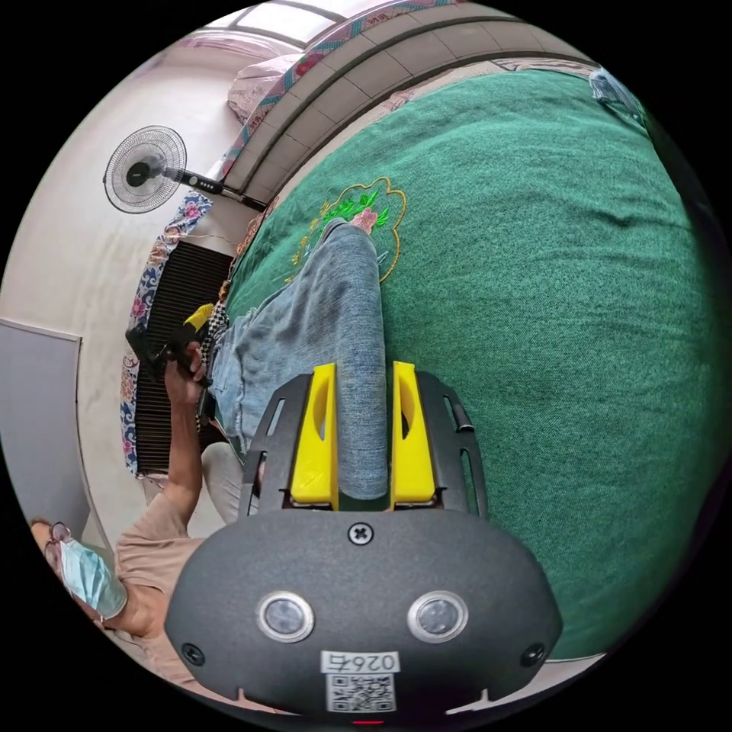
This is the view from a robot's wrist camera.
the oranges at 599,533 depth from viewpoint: no oranges in this image
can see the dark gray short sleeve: no
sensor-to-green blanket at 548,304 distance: 11.0 cm
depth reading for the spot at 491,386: 13.7 cm
